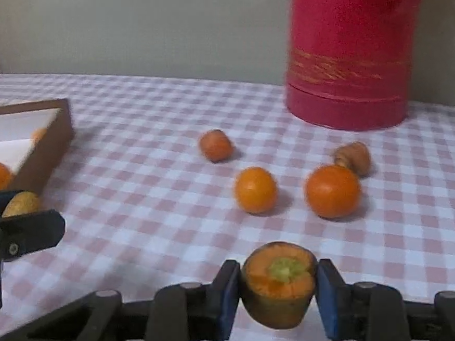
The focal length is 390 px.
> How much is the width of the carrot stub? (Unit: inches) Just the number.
0.9
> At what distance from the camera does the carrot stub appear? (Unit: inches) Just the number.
4.5
